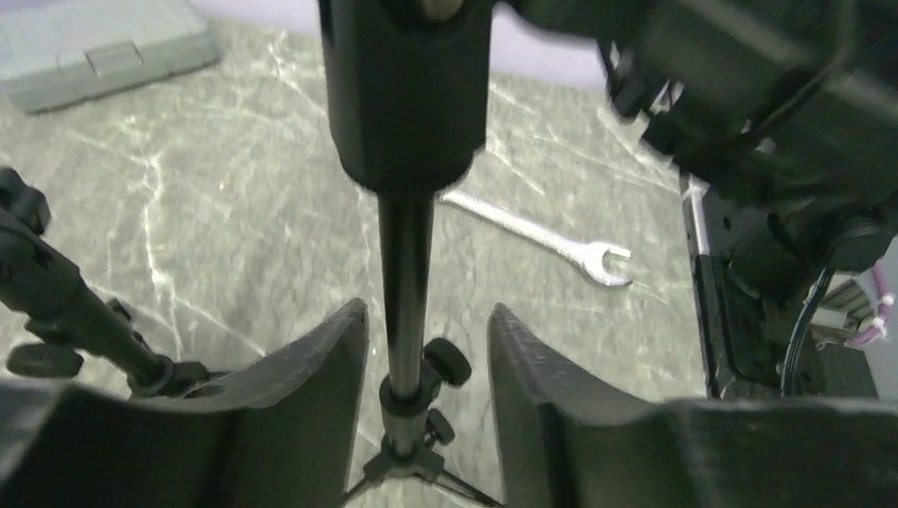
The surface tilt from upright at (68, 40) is 88 degrees.
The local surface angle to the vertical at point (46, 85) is 1 degree.
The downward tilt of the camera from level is 54 degrees.
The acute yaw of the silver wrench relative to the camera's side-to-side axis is 21 degrees.
